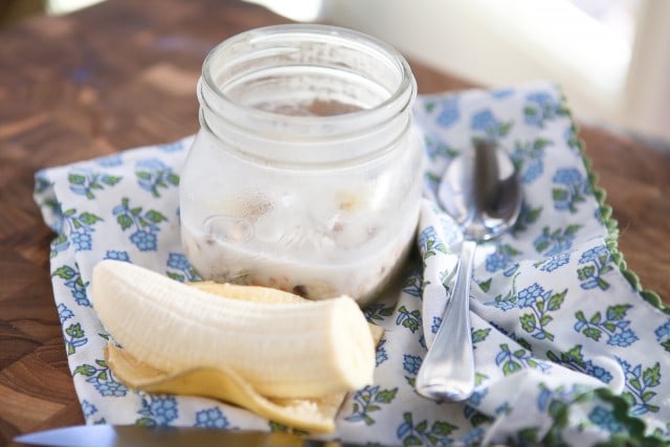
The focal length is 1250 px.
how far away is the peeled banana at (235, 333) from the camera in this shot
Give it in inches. About 17.4in.
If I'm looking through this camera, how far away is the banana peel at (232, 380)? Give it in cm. 43.1cm, roughly.
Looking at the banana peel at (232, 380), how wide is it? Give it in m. 0.041m wide.
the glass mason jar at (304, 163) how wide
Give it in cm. I'd say 10.4cm.
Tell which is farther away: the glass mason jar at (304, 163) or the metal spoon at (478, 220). I'd go with the metal spoon.
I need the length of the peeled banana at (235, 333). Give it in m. I make the peeled banana at (235, 333) about 0.102m.
